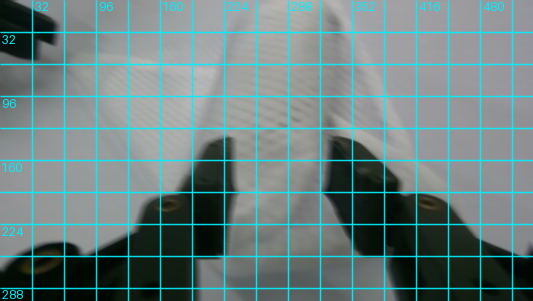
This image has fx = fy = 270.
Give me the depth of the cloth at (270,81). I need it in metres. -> ~0.154m.
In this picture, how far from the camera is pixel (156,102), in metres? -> ~0.236m.
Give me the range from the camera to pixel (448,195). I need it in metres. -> ~0.156m.
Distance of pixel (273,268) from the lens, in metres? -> ~0.149m.
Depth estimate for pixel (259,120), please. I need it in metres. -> ~0.143m.
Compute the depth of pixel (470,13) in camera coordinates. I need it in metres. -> ~0.218m.
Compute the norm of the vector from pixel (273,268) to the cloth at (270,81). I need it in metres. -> ~0.103m.
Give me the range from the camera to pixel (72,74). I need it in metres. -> ~0.277m.
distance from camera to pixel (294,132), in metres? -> ~0.144m.
